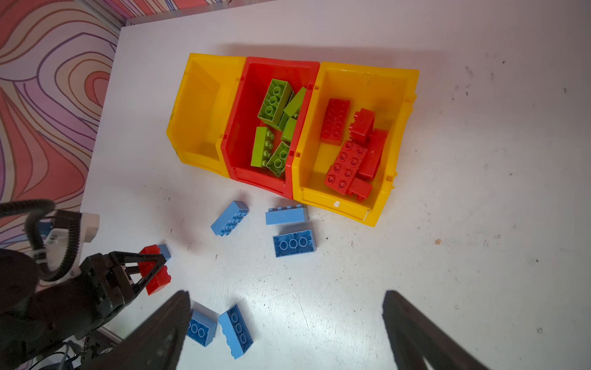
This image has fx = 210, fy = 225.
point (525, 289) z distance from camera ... 0.243 meters
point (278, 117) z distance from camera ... 0.336 meters
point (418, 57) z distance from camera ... 0.314 meters
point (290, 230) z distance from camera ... 0.346 meters
